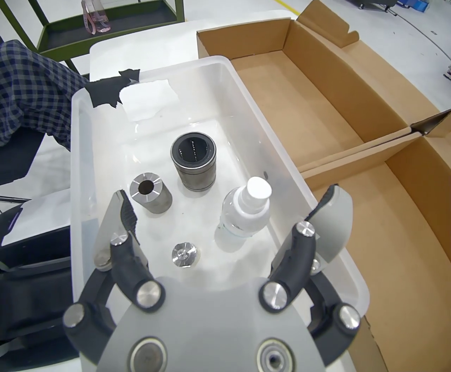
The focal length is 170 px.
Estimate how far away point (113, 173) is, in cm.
25.1
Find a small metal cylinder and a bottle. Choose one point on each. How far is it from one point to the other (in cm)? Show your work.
Small metal cylinder: at (193, 151), depth ≈ 21.4 cm
Bottle: at (94, 16), depth ≈ 74.6 cm
Offset in the image plane ≈ 95.2 cm
Depth offset = 74.6 - 21.4 = 53.2 cm
Distance = sqrt(offset in the image plane^2 + depth offset^2) = sqrt(95.2^2 + 53.2^2) = 109.1 cm
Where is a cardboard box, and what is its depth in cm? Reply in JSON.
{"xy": [340, 110], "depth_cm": 30.1}
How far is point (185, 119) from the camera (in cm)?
28.9
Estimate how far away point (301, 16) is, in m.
0.33
